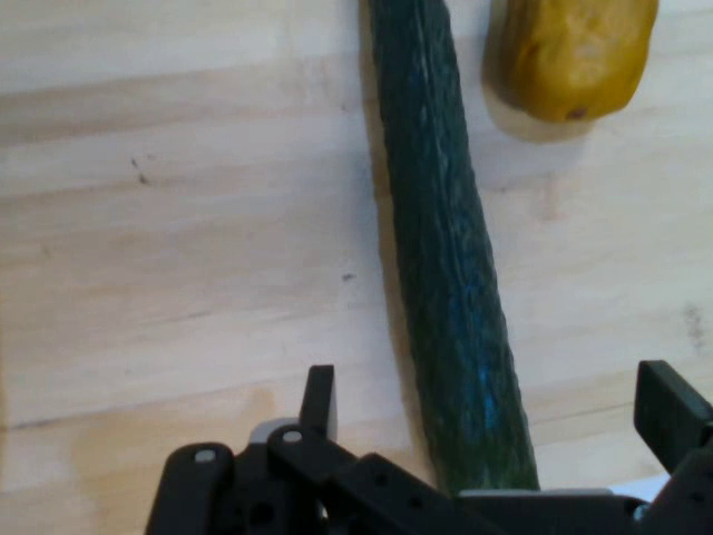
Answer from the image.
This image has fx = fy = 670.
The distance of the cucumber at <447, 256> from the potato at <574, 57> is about 0.096 m.
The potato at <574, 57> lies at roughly 0.271 m from the camera.
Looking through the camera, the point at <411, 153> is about 0.271 m away.
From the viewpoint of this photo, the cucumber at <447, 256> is 0.257 m away.
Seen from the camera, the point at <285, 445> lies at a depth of 0.124 m.
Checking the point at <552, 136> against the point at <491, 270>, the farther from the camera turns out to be the point at <552, 136>.
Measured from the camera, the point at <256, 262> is 0.290 m away.
